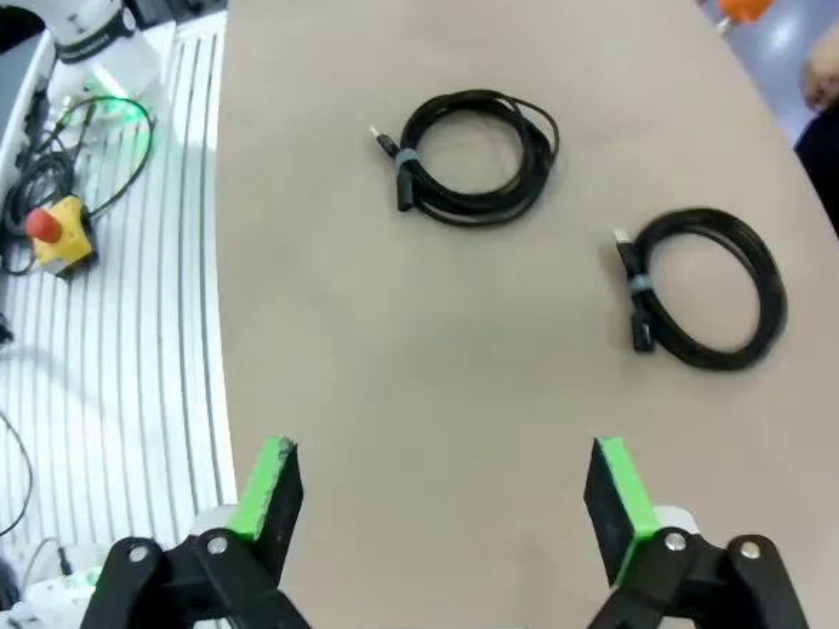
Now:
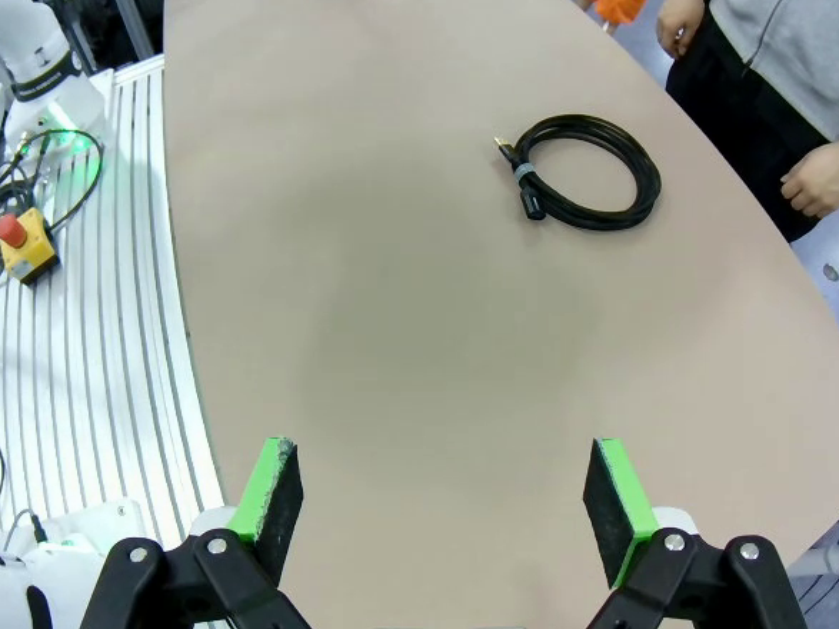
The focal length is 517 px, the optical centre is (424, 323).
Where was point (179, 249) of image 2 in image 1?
[220, 316]
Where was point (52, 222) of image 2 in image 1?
[93, 207]
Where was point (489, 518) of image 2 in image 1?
out of view
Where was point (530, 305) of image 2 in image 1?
hidden
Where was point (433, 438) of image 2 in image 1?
[480, 598]
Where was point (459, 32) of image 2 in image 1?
[582, 52]
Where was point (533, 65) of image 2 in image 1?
[667, 115]
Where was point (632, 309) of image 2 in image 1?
[722, 473]
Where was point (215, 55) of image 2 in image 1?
[283, 41]
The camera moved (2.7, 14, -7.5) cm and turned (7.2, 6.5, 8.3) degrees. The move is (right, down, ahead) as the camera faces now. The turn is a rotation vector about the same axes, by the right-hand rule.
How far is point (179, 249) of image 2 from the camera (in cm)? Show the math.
Match in image 1: (220, 316)
Lens distortion: too large to triangulate
Depth ≈ 44.9 cm
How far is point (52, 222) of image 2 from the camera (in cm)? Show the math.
Match in image 1: (93, 207)
Lens distortion: too large to triangulate
Depth ≈ 65.6 cm
